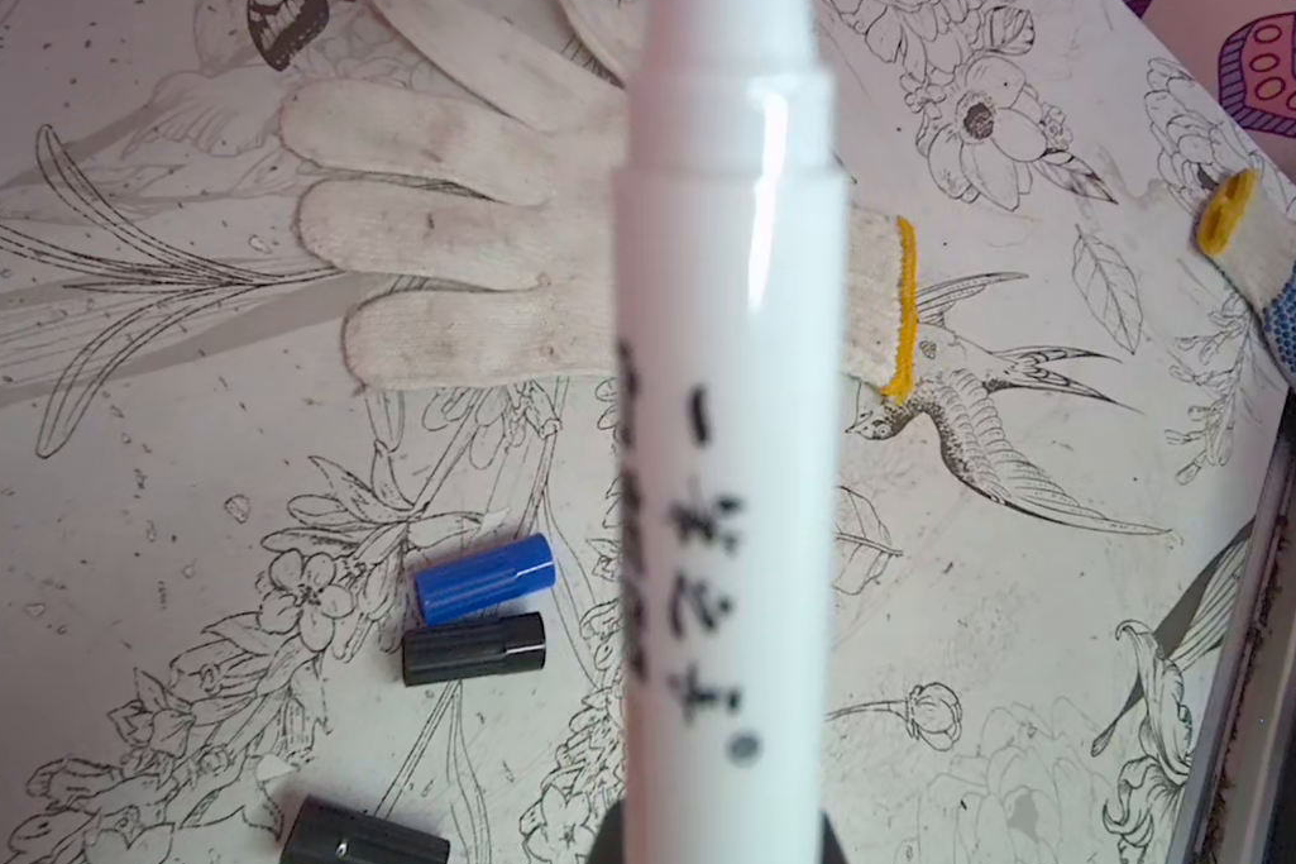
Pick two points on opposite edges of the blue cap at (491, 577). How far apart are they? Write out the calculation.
Physical size ~ 3.4 cm
Edge pixels: (419, 601), (552, 559)
Size in the image = sqrt((552 - 419)**2 + (601 - 559)**2) = 139 px
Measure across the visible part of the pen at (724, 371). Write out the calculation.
Physical size ~ 1.2 cm
Edge pixels: (618, 371), (838, 371)
Size in the image = 838 - 618 = 220 px
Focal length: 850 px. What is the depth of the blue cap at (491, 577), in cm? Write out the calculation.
Distance from the camera = focal length * physical size / size in the image = 850 * 3.4 / 139 = 20.8 cm
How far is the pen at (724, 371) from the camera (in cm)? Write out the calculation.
Distance from the camera = focal length * physical size / size in the image = 850 * 1.2 / 220 = 4.6 cm
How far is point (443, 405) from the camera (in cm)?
24.0
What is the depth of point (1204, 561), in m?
0.348
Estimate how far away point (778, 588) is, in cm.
4.9
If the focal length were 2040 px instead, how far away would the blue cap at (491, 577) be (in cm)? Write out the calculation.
Distance from the camera = focal length * physical size / size in the image = 2040 * 3.4 / 139 = 49.9 cm
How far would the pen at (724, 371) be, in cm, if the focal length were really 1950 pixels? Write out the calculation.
Distance from the camera = focal length * physical size / size in the image = 1950 * 1.2 / 220 = 10.6 cm
